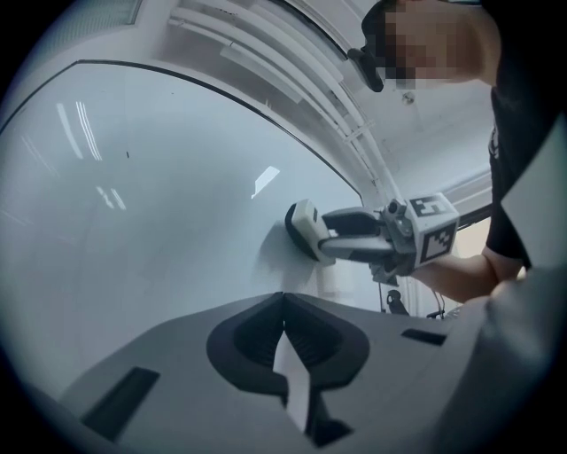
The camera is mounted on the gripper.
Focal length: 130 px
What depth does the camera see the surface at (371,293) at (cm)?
41.1cm
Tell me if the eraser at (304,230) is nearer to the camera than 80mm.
no
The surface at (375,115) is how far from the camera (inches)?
57.9in
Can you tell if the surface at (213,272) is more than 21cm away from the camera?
no
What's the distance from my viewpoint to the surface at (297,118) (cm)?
129.7cm
